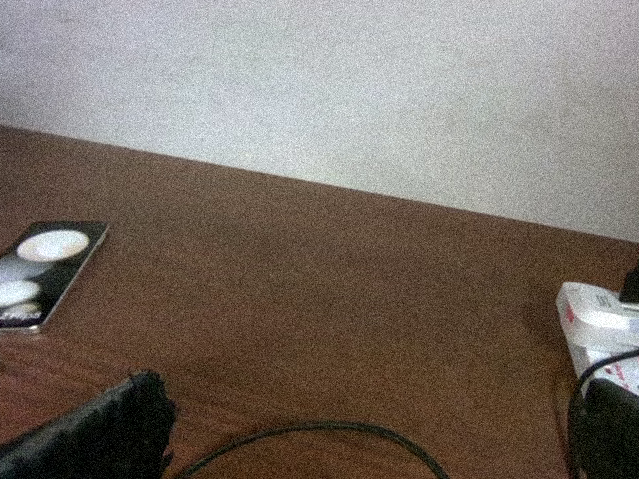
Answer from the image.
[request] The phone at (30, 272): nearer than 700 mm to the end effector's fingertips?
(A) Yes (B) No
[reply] (A) Yes
